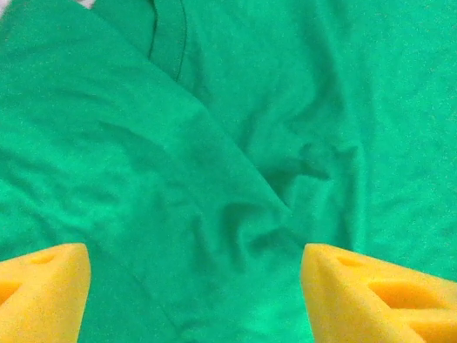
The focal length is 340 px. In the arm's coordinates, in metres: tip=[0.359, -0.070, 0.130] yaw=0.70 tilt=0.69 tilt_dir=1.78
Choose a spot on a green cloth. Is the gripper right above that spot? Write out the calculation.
Green cloth: pixel (252, 99)
Where the gripper would land: (129, 226)
Error right in the picture ≈ 0.079 m
Error up in the picture ≈ 0.077 m
Picture right, in the arm's axes = (cos(yaw), sin(yaw)) = (cos(0.70), sin(0.70)) = (0.765, 0.644)
Picture up, in the arm's axes = (-sin(yaw), cos(yaw)) = (-0.644, 0.765)
Move = error right * picture right + error up * picture up = 0.079 * (0.765, 0.644) + 0.077 * (-0.644, 0.765) = (0.011, 0.110) m
New position = tip + move = (0.359, -0.070) + (0.011, 0.110) = (0.370, 0.040) m
Distance to move = sqrt(0.011^2 + 0.110^2) = 0.111 m
Lined up (within 0.02 m)? 0.111 >= 0.02, so no
